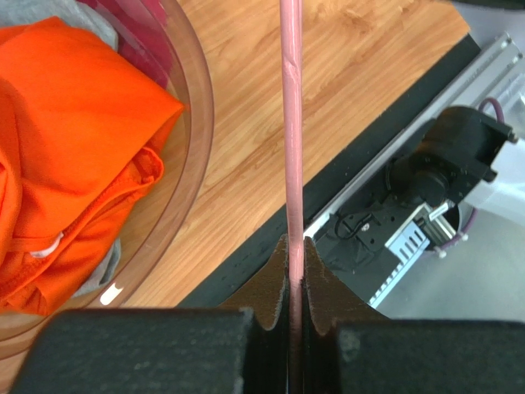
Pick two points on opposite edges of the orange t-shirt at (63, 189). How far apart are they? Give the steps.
Actual size ≈ 23.2 cm
Opposite edges: (63, 23), (63, 302)
Size in the image = 302 − 23 = 279 px
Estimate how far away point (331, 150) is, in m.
0.443
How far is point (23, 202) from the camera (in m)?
0.247
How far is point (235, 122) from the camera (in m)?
0.410
